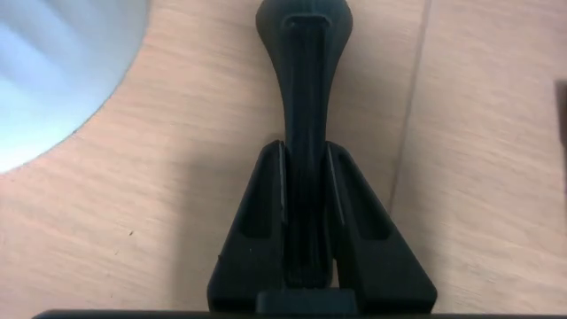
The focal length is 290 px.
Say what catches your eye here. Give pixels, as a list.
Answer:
- handle (304, 61)
- holder (53, 72)

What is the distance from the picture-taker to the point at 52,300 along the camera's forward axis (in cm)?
14.3

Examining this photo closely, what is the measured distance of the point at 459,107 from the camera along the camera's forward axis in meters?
0.150

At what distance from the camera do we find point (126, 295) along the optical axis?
0.142 metres

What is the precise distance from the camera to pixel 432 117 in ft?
0.491

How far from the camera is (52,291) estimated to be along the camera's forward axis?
143mm

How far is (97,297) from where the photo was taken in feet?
0.470

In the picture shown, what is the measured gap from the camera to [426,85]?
15.2 centimetres
